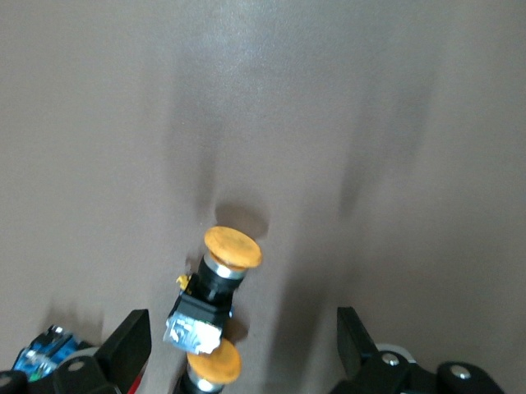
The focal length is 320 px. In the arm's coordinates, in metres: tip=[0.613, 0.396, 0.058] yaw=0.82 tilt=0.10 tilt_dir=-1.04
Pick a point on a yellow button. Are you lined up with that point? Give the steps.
Yellow button: pixel (234, 248)
Where the gripper would land: (250, 267)
Offset right in the image ~ -0.007 m
Offset up in the image ~ 0.025 m
Image right, in the arm's axes = (cos(yaw), sin(yaw)) = (cos(0.82), sin(0.82)) = (0.682, 0.731)
Image up, in the arm's axes = (-sin(yaw), cos(yaw)) = (-0.731, 0.682)
Move = offset right * image right + offset up * image up = -0.007 * (0.682, 0.731) + 0.025 * (-0.731, 0.682) = (-0.023, 0.012) m
Target = tip + move = (0.613, 0.396) + (-0.023, 0.012) = (0.590, 0.408) m
Distance to move = sqrt((-0.023)**2 + 0.012**2) = 0.026 m
Lined up (within 0.02 m)? 0.026 >= 0.02, so no
